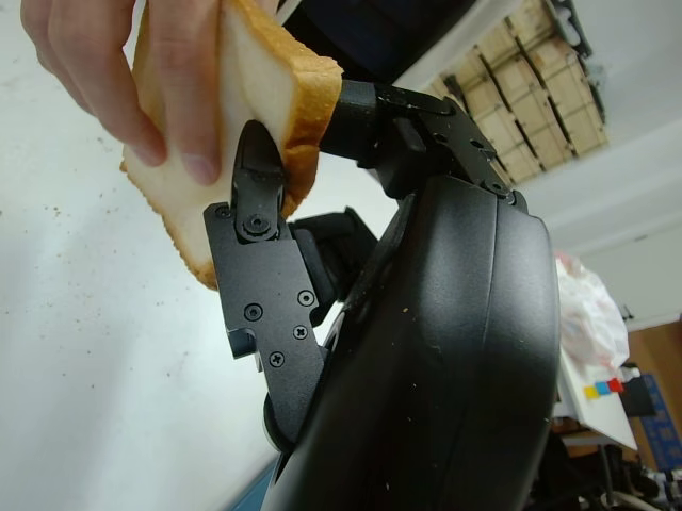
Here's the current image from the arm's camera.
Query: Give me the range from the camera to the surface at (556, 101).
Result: Roughly 3.254 meters.
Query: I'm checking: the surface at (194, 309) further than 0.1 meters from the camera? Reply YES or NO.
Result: YES.
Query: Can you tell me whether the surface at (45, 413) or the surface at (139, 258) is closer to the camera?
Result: The surface at (45, 413).
